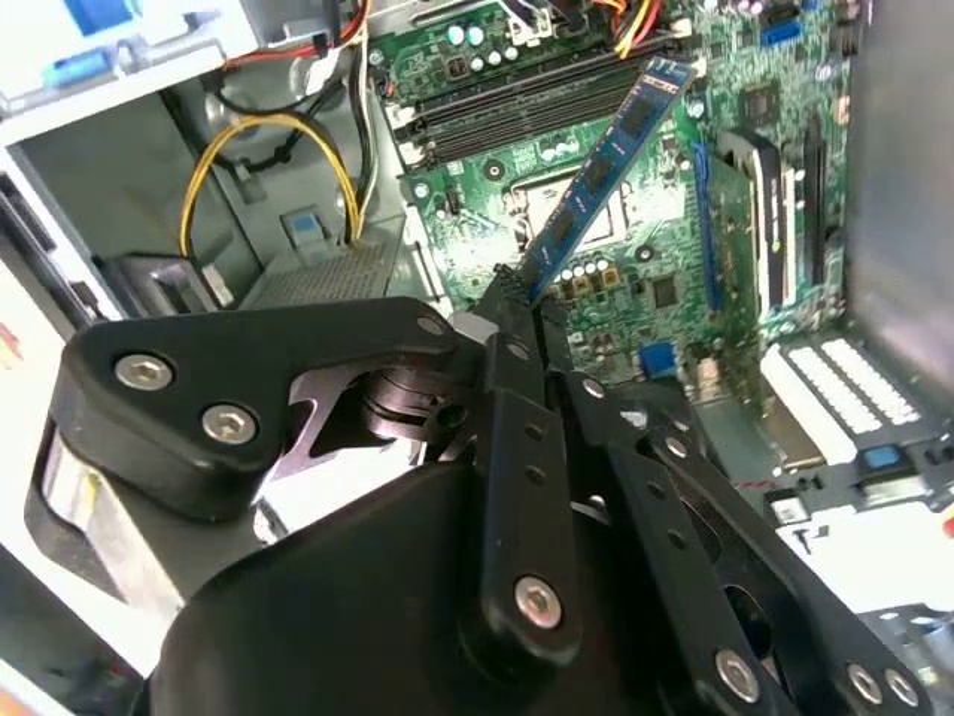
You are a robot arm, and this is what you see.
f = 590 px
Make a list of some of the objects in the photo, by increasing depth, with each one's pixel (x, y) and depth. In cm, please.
1. yellow cable: [204, 163]; 28.0 cm
2. green motherboard: [492, 117]; 31.4 cm

